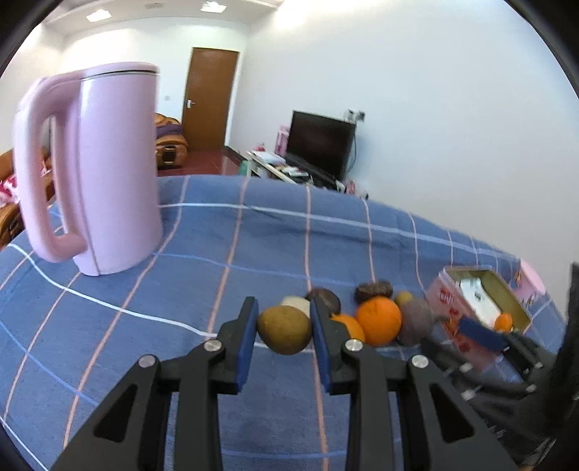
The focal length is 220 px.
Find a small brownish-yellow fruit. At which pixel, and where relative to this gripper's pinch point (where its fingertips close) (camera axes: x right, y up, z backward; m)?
(285, 334), offset (0.001, -0.007, 0.029)

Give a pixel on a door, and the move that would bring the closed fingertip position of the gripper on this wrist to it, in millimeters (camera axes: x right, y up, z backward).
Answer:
[208, 97], offset (-1344, 2741, -3031)

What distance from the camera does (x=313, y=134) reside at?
1.620 metres

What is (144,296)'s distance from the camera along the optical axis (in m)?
0.178

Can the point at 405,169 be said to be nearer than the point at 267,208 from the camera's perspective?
No

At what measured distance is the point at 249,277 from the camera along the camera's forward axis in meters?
0.231

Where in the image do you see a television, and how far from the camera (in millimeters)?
(321, 144), 1578 millimeters

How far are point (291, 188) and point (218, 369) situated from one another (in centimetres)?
27.1

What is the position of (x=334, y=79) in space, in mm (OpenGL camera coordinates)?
(441, 1449, -1473)

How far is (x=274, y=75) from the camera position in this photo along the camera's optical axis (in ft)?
7.282

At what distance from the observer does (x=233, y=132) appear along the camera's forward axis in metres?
3.575

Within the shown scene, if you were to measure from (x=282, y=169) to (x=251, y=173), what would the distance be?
0.578 m

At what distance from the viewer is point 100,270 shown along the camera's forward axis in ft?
0.589

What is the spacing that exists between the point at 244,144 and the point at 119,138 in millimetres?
3441

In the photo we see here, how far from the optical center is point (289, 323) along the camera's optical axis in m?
0.103

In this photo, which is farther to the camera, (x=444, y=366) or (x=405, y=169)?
(x=405, y=169)

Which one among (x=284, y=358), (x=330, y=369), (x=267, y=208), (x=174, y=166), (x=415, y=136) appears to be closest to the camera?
(x=330, y=369)

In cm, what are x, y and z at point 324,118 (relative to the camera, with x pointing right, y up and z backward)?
(32.1, 99.7, -148.3)

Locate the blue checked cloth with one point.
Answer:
(253, 246)

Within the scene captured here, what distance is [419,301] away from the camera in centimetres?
18.4

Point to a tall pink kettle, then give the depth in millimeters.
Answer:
[108, 166], 142 millimeters

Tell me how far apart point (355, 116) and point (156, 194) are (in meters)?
1.631
